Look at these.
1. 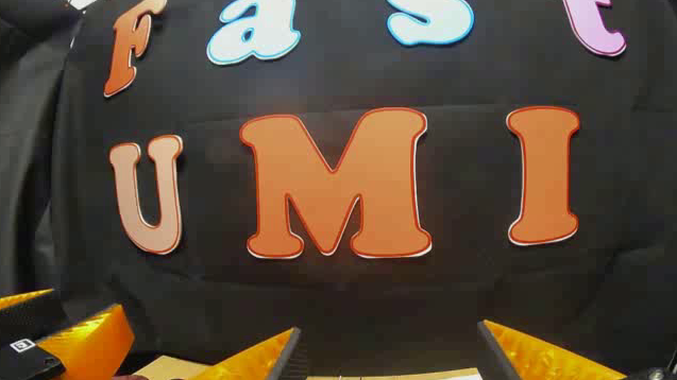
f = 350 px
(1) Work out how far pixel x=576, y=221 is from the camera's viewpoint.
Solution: 551 mm
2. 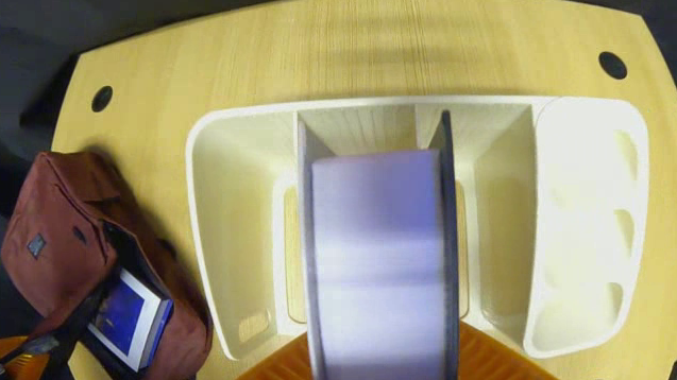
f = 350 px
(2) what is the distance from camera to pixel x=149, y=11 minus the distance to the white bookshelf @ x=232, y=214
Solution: 100 mm
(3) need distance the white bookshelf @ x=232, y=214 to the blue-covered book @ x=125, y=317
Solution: 267 mm
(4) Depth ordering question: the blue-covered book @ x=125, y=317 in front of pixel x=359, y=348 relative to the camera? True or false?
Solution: False
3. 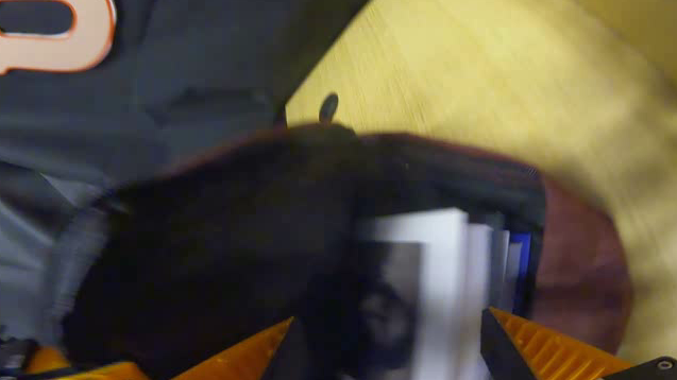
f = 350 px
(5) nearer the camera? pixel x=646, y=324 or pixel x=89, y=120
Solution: Pixel x=646, y=324
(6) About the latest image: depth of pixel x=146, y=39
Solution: 419 mm
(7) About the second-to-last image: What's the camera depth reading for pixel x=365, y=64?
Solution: 416 mm
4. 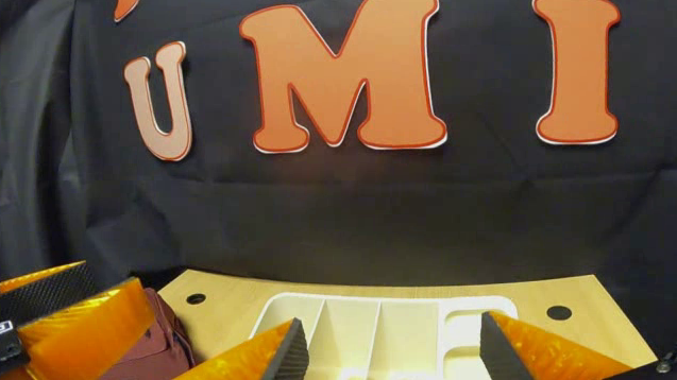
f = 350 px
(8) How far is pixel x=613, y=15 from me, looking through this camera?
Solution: 353 mm
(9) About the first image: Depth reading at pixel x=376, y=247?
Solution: 605 mm
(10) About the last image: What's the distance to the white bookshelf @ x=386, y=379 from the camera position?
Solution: 452 mm
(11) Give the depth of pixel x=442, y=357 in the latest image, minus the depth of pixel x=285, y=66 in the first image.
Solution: -325 mm
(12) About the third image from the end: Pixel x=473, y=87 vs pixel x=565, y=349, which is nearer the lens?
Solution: Pixel x=565, y=349
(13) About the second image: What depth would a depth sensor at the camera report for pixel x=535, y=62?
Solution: 380 mm
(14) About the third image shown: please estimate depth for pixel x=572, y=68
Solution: 211 mm
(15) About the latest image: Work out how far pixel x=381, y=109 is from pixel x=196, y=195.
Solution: 489 mm
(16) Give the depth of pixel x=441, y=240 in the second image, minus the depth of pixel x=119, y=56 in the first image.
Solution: -662 mm
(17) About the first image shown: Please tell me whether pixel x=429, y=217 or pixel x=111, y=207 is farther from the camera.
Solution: Pixel x=111, y=207
